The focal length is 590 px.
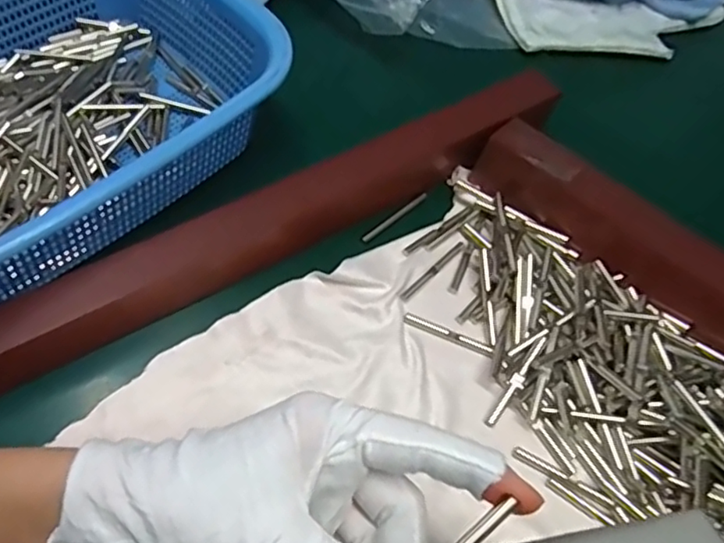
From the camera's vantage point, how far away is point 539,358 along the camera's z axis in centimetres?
32.5

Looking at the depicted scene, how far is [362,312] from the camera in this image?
1.082 ft

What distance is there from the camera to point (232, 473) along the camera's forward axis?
7.42 inches

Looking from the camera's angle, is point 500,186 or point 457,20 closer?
point 500,186

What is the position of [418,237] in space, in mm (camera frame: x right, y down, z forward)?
(30, -20, 366)

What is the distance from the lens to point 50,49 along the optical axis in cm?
38.6

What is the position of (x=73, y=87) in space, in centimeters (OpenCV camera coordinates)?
(-18.8, -12.1, 36.1)

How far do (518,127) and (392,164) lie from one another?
0.076 m

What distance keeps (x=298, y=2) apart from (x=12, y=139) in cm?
24.1

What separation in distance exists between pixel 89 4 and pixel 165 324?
253mm

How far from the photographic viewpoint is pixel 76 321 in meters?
0.261

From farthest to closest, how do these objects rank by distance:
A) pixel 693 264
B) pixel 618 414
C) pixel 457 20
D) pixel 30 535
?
pixel 457 20 > pixel 693 264 > pixel 618 414 > pixel 30 535

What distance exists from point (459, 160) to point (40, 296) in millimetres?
251

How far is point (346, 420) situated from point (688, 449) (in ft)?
0.584

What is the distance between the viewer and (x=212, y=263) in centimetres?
30.7

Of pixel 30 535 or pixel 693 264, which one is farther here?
pixel 693 264

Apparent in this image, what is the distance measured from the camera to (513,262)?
13.96 inches

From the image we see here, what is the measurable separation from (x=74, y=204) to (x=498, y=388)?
0.751 ft

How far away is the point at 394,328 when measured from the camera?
1.082 ft

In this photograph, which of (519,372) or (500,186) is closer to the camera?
(519,372)

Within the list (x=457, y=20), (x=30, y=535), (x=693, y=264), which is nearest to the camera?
(x=30, y=535)

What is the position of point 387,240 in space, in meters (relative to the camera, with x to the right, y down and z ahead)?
(0.013, -0.018, 0.362)

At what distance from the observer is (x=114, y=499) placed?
18.5 cm
